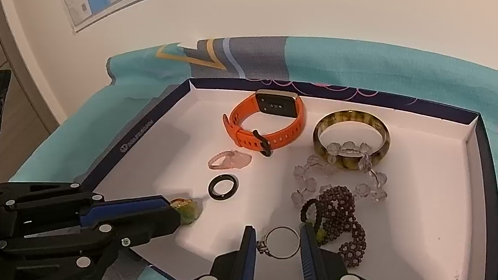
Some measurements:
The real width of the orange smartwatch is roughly 67 millimeters.
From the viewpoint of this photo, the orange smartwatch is 232 millimeters away.
